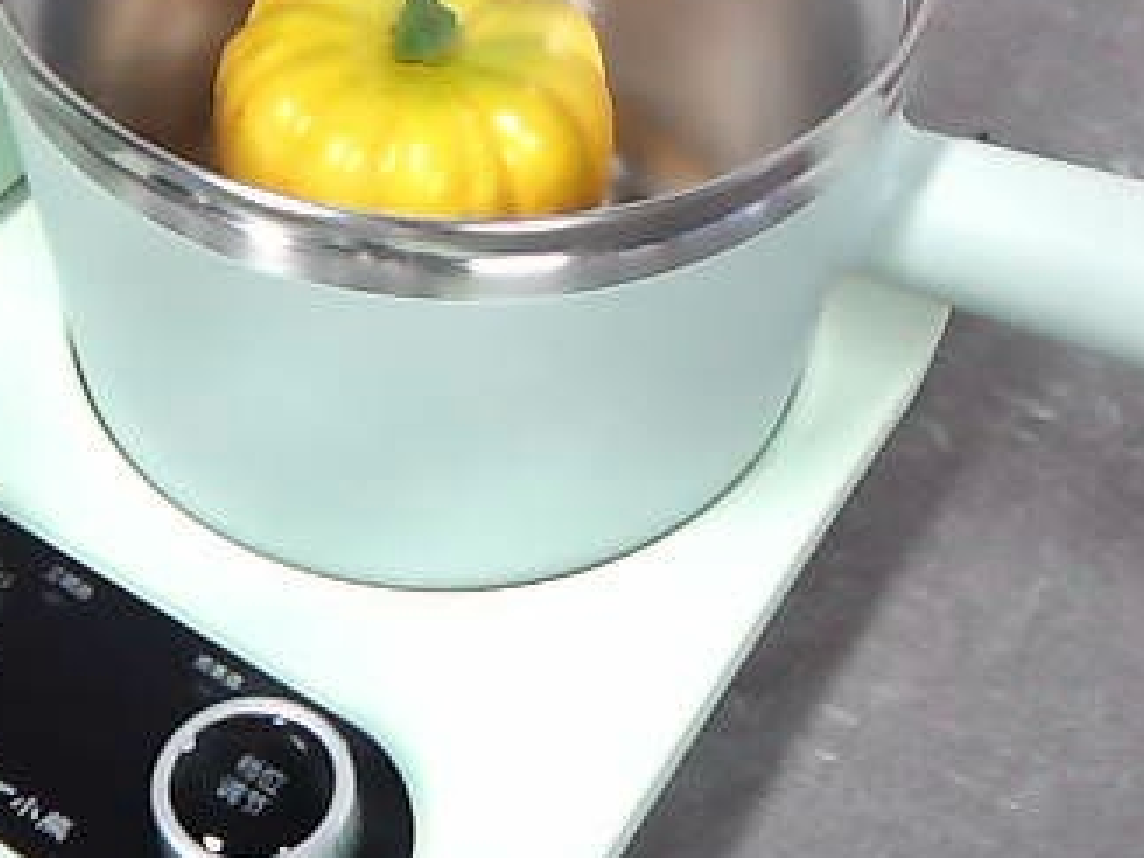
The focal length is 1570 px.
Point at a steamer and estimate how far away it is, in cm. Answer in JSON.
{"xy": [467, 390], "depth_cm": 24.5}
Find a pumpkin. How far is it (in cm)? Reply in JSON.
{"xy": [414, 85], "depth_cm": 29.3}
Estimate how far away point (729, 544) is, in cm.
30.2
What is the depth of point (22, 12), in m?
0.260
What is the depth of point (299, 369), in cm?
24.8
